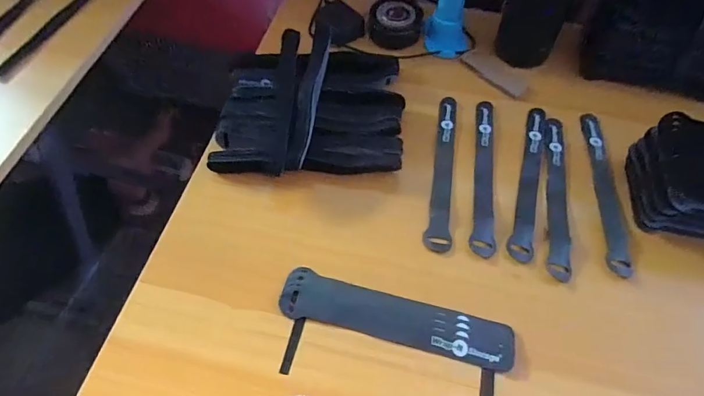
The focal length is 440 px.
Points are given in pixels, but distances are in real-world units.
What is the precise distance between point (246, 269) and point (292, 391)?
0.122 m

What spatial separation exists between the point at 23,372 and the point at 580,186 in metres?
0.867

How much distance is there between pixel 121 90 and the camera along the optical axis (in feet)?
2.802

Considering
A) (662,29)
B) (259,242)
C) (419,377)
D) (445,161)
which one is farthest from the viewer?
(662,29)

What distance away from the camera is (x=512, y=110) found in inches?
20.87

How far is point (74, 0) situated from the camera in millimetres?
610

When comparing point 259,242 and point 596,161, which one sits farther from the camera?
point 596,161

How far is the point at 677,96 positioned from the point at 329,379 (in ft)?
1.822

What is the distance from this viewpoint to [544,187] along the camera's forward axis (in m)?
0.463

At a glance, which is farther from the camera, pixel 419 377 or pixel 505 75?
pixel 505 75

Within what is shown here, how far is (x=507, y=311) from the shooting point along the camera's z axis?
15.07 inches

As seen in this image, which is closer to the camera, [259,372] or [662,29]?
[259,372]

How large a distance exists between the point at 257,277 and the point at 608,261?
0.333 meters

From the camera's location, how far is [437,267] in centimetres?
40.8

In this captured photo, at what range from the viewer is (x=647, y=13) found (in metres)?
0.538

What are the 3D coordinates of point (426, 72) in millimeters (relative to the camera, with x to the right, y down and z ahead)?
(96, -163, 567)

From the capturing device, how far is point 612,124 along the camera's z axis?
0.521 metres

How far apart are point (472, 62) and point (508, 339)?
37.4cm

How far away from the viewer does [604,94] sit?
0.561m

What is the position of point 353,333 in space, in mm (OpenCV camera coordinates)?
(1, 116, 375)

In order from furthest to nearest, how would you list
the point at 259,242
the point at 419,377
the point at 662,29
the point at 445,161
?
1. the point at 662,29
2. the point at 445,161
3. the point at 259,242
4. the point at 419,377

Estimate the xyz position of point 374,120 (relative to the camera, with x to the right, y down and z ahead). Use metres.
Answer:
(0.026, -0.089, 0.501)

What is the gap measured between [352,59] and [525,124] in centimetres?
22.8
